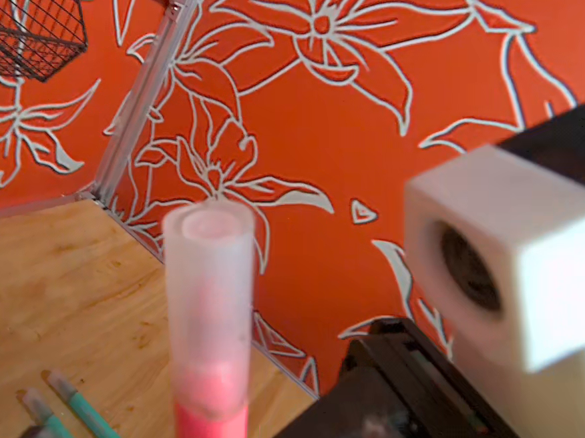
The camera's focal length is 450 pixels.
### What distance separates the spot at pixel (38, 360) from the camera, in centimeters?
The spot at pixel (38, 360) sits about 47.7 centimeters away.

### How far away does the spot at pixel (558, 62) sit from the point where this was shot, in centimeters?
Depth: 65.0 centimeters.

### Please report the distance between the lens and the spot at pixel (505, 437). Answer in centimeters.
About 13.8 centimeters.

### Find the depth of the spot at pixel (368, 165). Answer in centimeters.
73.6 centimeters.

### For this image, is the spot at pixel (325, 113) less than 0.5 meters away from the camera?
No

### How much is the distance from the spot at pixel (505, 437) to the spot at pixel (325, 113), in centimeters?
Roughly 63.6 centimeters in a straight line.

